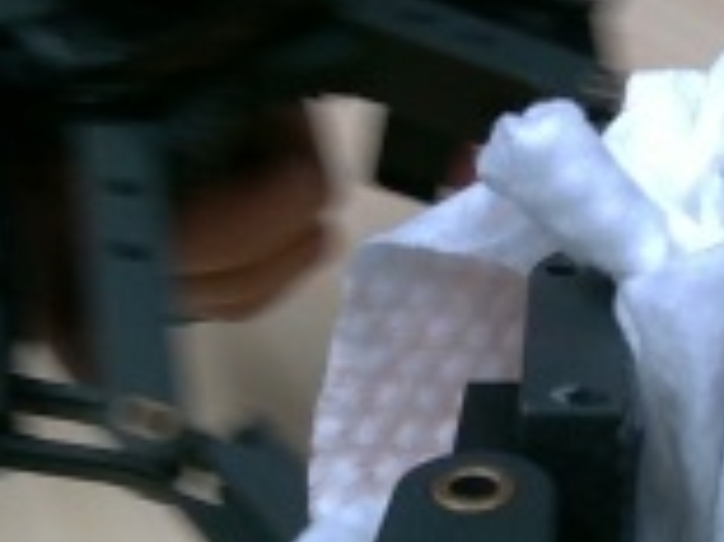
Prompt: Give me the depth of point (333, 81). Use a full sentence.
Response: Point (333, 81) appears at a camera distance of 6.7 inches.

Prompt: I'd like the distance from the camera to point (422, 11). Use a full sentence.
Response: The z-distance from the camera to point (422, 11) is 6.6 inches.

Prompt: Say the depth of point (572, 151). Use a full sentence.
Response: The scene depth at point (572, 151) is 3.5 inches.

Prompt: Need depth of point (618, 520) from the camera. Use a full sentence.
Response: Along the camera's viewing axis, point (618, 520) is 2.9 inches out.

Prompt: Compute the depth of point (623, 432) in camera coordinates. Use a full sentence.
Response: From the look of it, point (623, 432) is 2.8 inches from the camera.

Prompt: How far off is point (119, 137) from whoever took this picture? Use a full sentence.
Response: In camera coordinates, point (119, 137) has a depth of 6.1 inches.

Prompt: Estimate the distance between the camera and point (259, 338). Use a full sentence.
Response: Point (259, 338) lies at roughly 12.4 inches from the camera.

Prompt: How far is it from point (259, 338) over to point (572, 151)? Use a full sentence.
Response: Point (259, 338) and point (572, 151) are 9.2 inches apart.

